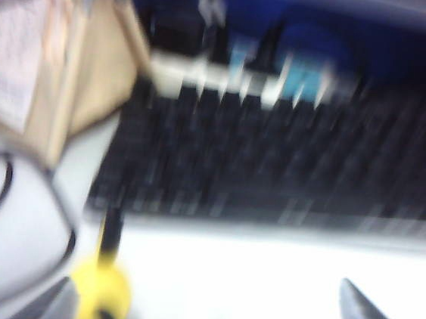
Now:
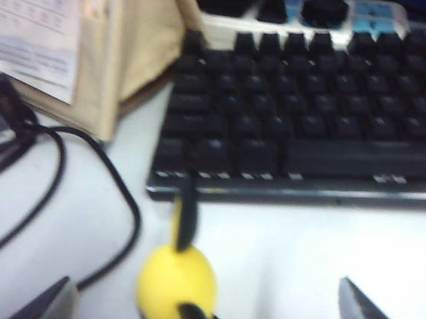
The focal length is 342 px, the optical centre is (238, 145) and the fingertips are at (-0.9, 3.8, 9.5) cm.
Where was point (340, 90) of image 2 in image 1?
[260, 144]
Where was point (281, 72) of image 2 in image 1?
[215, 124]
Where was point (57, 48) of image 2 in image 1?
[16, 86]
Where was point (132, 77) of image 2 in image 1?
[82, 112]
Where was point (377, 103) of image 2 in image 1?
[287, 158]
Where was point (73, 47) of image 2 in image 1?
[31, 86]
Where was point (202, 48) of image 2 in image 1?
[150, 95]
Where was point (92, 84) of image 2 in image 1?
[44, 118]
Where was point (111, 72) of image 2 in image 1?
[63, 111]
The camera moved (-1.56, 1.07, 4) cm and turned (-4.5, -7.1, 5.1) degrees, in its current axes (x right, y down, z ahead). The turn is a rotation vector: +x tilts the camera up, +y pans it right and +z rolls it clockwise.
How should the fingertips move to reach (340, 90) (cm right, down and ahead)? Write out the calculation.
Same point in image 1: (260, 144)
Lens distortion: small
Without the rotation = (260, 144) rotated by (4.5, 7.1, -5.1) degrees = (302, 113)
Parallax in x = 302 − 340 = -38 px
Pixels from centre = 302 − 238 = 64 px
Depth = (focal length × move right − pixels from centre × move ahead) ÷ parallax = (342 × (-1.56) − 64 × 4) ÷ (-38) = (-533.52 − 256) ÷ (-38) = -789.52 ÷ (-38) = 20.8 cm
Right of the camera = (x − centre x) × depth ÷ focal length = (340 − 238) × 20.8 ÷ 342 = 6.2 cm
Down from the camera = (y − centre y) × depth ÷ focal length = (90 − 145) × 20.8 ÷ 342 = -3.3 cm
From the fingertips = (right, down, depth) − fingertips = (6.2, -3.3, 20.8) − (-0.9, 3.8, 9.5) = (7.1, -7.1, 11.3) cm
If I closed now, would that point be between the fingertips? no
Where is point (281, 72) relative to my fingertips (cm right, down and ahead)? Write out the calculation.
Same point in image 1: (215, 124)
Lens distortion: small
Without the rotation = (215, 124) rotated by (4.5, 7.1, -5.1) degrees = (254, 97)
Parallax in x = 254 − 281 = -27 px
Pixels from centre = 254 − 238 = 16 px
Depth = (focal length × move right − pixels from centre × move ahead) ÷ parallax = (342 × (-1.56) − 16 × 4) ÷ (-27) = (-533.52 − 64) ÷ (-27) = -597.52 ÷ (-27) = 22.1 cm
Right of the camera = (x − centre x) × depth ÷ focal length = (281 − 238) × 22.1 ÷ 342 = 2.8 cm
Down from the camera = (y − centre y) × depth ÷ focal length = (72 − 145) × 22.1 ÷ 342 = -4.7 cm
From the fingertips = (right, down, depth) − fingertips = (2.8, -4.7, 22.1) − (-0.9, 3.8, 9.5) = (3.7, -8.5, 12.6) cm
If I closed now, would that point be between the fingertips? no
